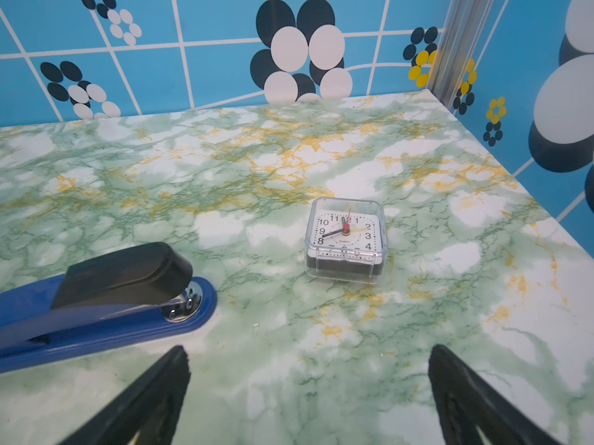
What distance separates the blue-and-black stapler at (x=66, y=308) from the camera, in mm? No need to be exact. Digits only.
139
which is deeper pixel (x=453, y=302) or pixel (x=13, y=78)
pixel (x=13, y=78)
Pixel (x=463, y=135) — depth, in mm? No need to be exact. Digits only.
315
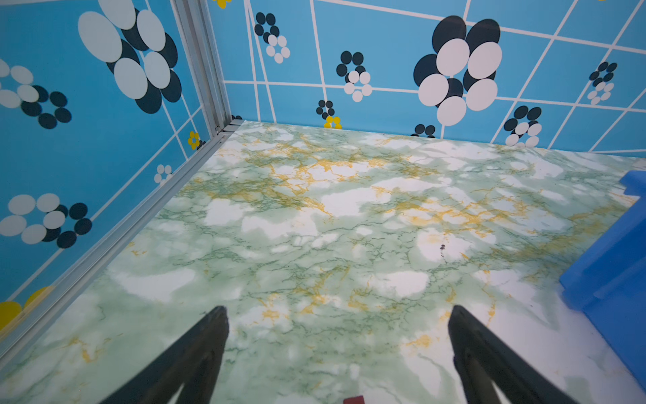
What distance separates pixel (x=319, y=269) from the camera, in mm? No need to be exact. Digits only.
217
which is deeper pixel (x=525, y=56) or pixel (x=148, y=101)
pixel (x=525, y=56)
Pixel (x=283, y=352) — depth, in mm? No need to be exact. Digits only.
167
